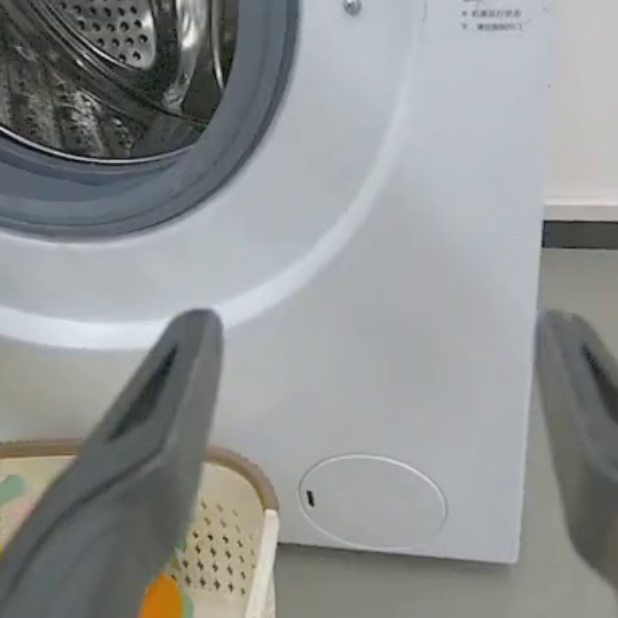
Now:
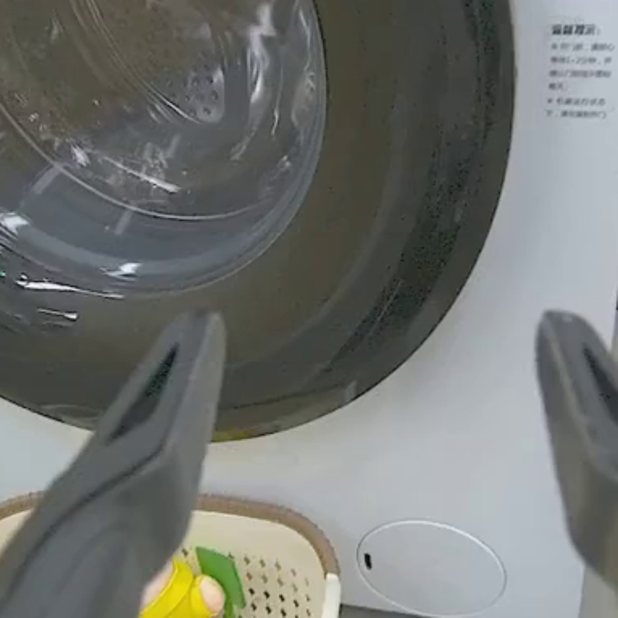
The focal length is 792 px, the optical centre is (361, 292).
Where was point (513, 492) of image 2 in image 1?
[450, 421]
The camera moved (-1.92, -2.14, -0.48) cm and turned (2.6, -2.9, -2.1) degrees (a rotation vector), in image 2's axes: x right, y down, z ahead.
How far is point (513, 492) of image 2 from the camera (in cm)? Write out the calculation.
Match in image 1: (450, 421)
Lens distortion: small
Without the rotation = (450, 421) rotated by (-2.6, 2.9, 2.1) degrees = (486, 463)
Parallax in y = 463 - 492 = -29 px
Pixels from centre = 463 - 292 = 171 px
Depth = (focal length * move down - pixels from centre * move ahead) / parallax = (792 * (-2.14) - 171 * (-0.48)) / (-29) = (-1694.88 - (-82.08)) / (-29) = -1612.8 / (-29) = 55.6 cm
